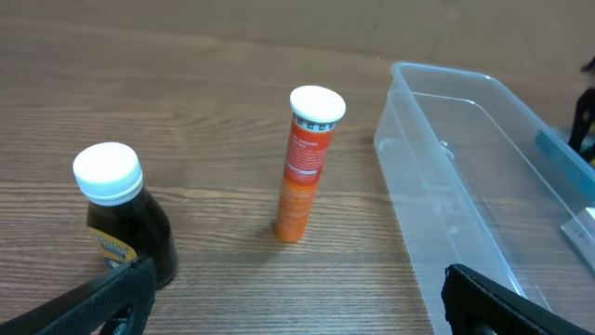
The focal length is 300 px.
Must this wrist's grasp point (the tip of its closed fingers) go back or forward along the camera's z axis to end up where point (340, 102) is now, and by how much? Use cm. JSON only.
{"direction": "forward", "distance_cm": 8.9}

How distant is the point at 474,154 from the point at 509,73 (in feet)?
1.338

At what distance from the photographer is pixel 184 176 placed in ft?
0.996

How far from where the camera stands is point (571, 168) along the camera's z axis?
0.866 feet

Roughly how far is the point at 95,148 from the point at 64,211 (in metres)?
0.139

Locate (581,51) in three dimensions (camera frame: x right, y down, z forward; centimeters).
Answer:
(59.9, -24.9, 63.5)

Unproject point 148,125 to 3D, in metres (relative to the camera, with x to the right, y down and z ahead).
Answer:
(-0.176, -0.051, 0.350)

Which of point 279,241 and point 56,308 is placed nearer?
point 56,308

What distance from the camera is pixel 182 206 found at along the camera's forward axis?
0.909 ft

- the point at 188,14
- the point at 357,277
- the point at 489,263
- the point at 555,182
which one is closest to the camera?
the point at 489,263

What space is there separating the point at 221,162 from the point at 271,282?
14.4 centimetres

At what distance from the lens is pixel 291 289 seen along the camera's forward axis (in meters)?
0.236

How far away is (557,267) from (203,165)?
367 mm

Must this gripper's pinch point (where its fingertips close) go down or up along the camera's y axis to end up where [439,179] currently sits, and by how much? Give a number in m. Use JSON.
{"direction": "up", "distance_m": 0.026}

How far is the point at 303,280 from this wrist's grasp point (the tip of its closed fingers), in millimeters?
158

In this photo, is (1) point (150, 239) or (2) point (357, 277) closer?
(1) point (150, 239)

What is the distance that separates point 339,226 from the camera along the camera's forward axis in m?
0.287

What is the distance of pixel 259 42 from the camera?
56.5 cm

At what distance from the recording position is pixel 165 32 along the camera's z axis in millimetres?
538

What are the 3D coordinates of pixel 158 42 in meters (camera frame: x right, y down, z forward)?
(-0.238, -0.214, 0.506)

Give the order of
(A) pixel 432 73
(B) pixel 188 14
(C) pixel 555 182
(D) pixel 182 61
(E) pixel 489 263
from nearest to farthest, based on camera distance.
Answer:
(E) pixel 489 263
(C) pixel 555 182
(A) pixel 432 73
(D) pixel 182 61
(B) pixel 188 14

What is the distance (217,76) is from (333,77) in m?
0.189

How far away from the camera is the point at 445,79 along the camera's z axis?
13.60 inches

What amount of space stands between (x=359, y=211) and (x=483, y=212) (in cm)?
14.5

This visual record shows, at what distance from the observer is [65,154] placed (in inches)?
11.82

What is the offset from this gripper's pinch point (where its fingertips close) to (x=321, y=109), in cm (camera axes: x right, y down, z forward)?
(1.4, -6.9, 8.2)

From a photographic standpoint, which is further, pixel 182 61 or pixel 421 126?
pixel 182 61
